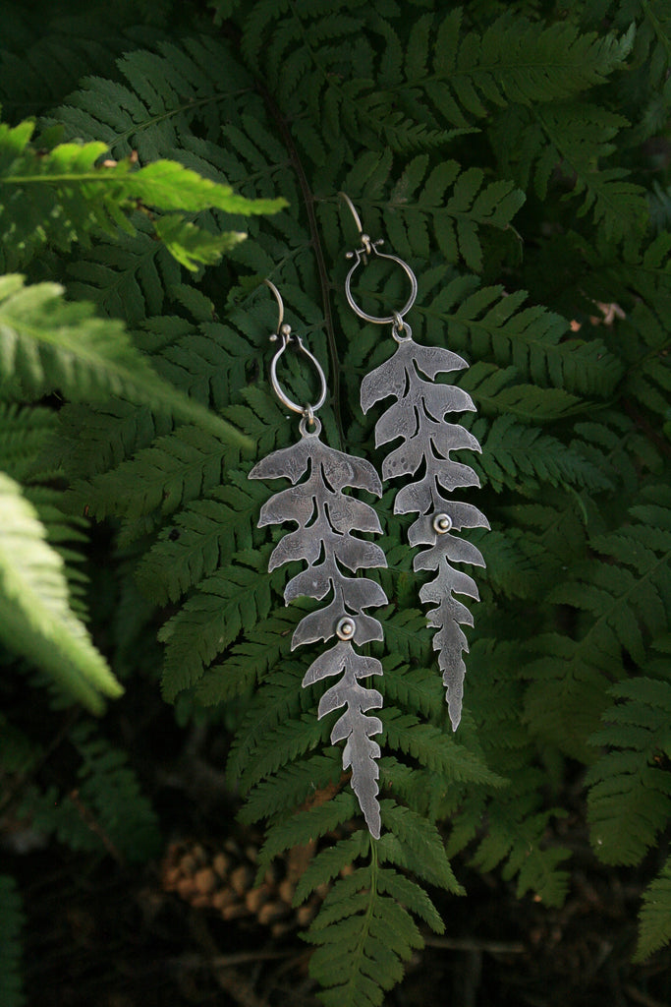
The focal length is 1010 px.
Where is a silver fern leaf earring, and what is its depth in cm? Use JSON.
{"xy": [326, 574], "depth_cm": 12.3}
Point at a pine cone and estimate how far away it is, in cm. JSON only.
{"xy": [238, 883], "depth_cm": 16.7}
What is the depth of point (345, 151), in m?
0.135
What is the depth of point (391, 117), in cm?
13.0
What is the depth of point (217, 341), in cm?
12.6
